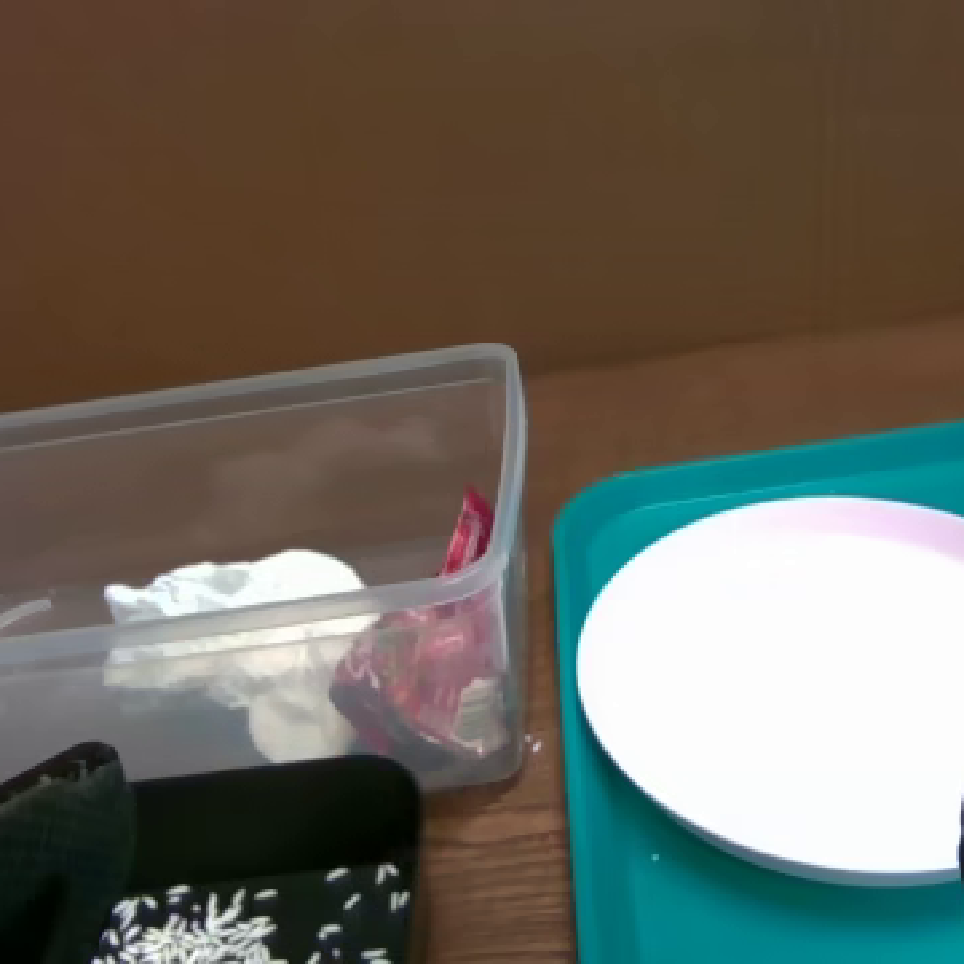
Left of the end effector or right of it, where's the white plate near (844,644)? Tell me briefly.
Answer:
Right.
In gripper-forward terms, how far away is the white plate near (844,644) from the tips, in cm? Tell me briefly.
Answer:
It's 20.1 centimetres.
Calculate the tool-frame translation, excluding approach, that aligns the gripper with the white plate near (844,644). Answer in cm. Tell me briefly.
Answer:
Move the gripper 11.2 centimetres right and 12.9 centimetres down.
